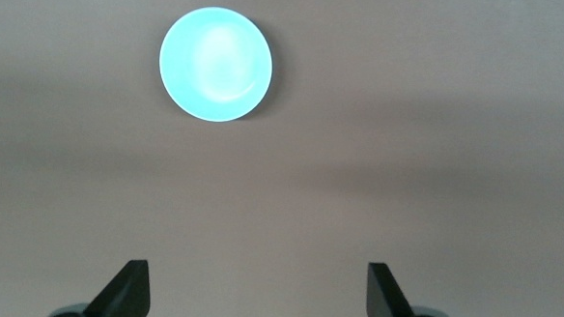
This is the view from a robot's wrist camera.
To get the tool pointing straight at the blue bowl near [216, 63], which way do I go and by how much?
Left by 6.7 centimetres, up by 11.0 centimetres

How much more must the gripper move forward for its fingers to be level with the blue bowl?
28.1 centimetres

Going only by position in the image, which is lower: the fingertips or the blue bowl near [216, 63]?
The fingertips

